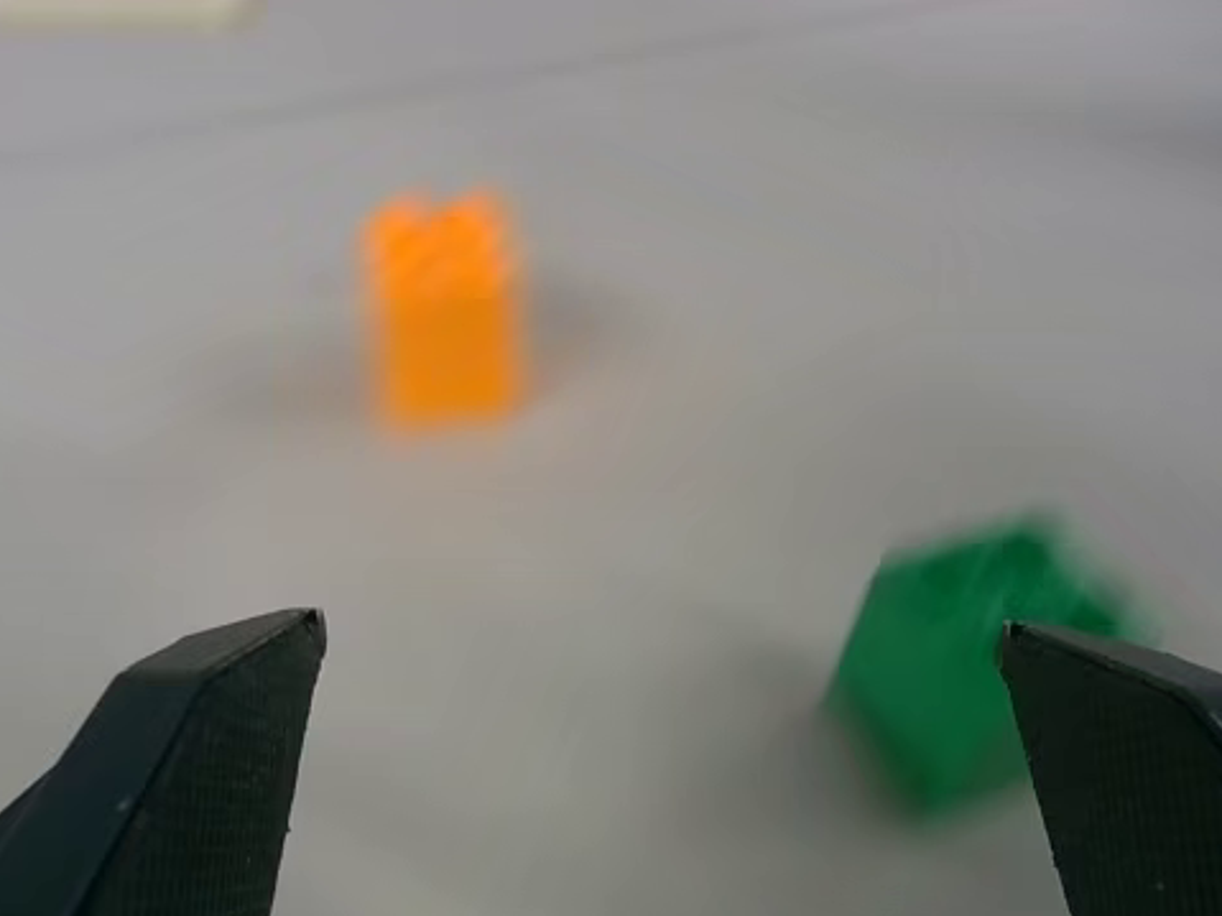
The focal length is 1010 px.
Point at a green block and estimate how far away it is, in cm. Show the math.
Location: (927, 616)
Edge pixels: (869, 747), (1072, 558)
Size in the image = sqrt((1072 - 869)**2 + (747 - 558)**2) = 277 px
Physical size ~ 4.1 cm
Depth = focal length * physical size / size in the image = 1010 * 4.1 / 277 = 14.9 cm
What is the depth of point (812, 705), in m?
0.161
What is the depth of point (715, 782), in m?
0.151
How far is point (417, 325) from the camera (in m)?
0.208
